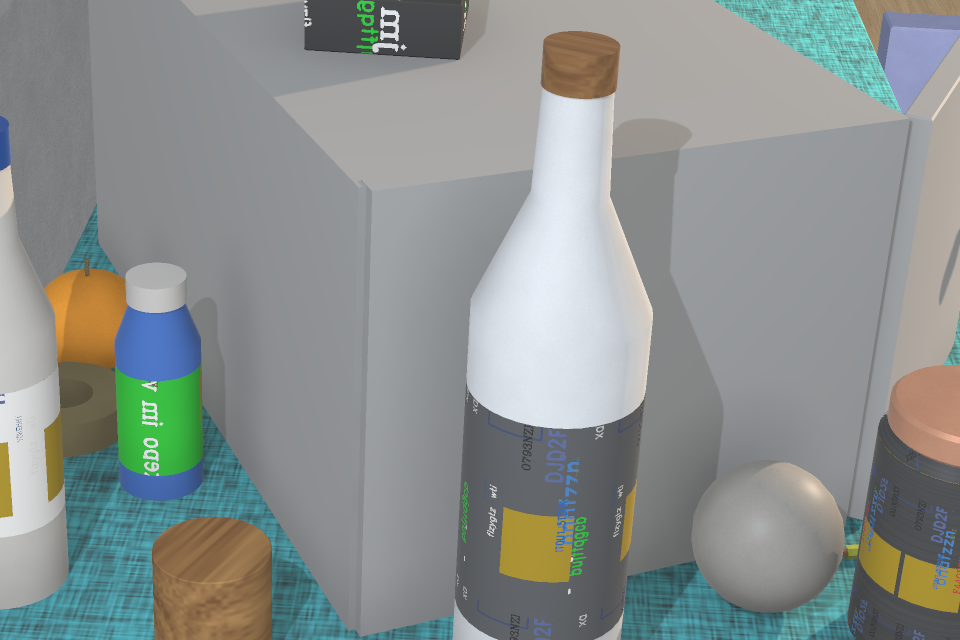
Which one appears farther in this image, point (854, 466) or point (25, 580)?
point (854, 466)

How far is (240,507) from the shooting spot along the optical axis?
102.2cm

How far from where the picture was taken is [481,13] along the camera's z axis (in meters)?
1.035

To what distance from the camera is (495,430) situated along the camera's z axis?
823 mm

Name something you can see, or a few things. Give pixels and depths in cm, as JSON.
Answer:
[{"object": "bottle", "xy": [158, 386], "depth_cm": 99.3}]

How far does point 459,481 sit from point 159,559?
0.140 meters

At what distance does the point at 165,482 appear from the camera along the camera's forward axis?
3.343ft

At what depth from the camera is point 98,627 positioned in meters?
0.926

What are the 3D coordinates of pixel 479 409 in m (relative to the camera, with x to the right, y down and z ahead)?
(0.000, 0.037, 0.828)

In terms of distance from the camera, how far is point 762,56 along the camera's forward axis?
3.274ft

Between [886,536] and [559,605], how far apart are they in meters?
0.158

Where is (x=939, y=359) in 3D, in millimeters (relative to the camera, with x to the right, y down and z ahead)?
(268, 23, 1167)

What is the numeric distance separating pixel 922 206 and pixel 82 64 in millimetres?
1600

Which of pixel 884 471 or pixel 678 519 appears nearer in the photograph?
pixel 884 471

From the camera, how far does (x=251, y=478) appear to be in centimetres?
104.4

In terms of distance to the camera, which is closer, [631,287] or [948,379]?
[631,287]

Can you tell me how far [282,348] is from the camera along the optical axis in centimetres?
96.0

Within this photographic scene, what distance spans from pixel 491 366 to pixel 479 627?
0.129 m
